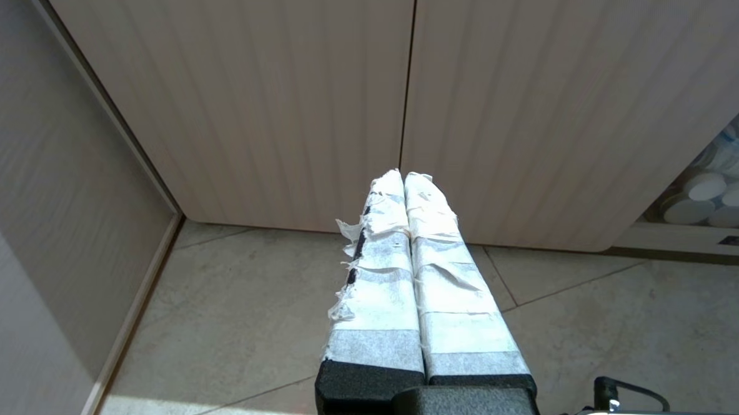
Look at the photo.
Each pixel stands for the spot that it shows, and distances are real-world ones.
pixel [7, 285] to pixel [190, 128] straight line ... 31.1 centimetres
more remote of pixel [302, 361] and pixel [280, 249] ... pixel [280, 249]
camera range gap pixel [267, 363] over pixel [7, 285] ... 22.2 centimetres
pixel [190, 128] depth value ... 63.1 centimetres
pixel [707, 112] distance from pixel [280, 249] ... 75.6 centimetres
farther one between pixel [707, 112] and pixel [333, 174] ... pixel [333, 174]
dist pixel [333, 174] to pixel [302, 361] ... 34.3 centimetres
